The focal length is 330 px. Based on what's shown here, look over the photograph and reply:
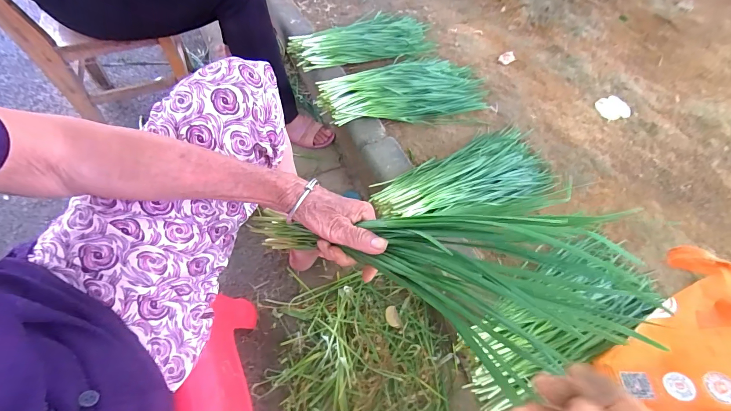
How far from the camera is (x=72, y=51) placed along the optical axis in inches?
29.10

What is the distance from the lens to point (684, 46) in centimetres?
110.2

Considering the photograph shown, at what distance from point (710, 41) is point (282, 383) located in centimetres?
169.3

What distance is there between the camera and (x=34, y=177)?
27.0cm

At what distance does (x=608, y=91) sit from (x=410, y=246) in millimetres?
987

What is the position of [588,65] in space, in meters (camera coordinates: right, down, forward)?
(0.697, -0.439, 1.019)

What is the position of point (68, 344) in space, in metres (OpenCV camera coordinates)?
(-0.237, 0.111, 0.261)

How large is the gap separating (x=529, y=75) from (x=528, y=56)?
8.3 centimetres

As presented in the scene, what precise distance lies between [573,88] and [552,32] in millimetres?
245

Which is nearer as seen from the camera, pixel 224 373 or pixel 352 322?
pixel 224 373

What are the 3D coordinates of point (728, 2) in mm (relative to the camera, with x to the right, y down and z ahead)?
(1419, -794, 1274)

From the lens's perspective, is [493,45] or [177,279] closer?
[177,279]

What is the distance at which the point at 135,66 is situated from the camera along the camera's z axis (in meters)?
1.09

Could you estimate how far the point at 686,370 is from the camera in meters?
0.43

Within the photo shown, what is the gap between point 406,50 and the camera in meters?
1.01

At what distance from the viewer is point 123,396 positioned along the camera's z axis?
0.857ft

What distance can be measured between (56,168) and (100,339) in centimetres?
15.2

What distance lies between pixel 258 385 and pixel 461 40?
1126 mm

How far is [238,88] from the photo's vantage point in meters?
0.38

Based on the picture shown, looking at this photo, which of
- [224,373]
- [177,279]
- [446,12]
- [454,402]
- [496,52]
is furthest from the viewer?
[446,12]

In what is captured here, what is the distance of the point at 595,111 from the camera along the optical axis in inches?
36.15

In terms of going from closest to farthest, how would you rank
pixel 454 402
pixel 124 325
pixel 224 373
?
pixel 124 325 < pixel 224 373 < pixel 454 402

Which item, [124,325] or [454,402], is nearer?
[124,325]
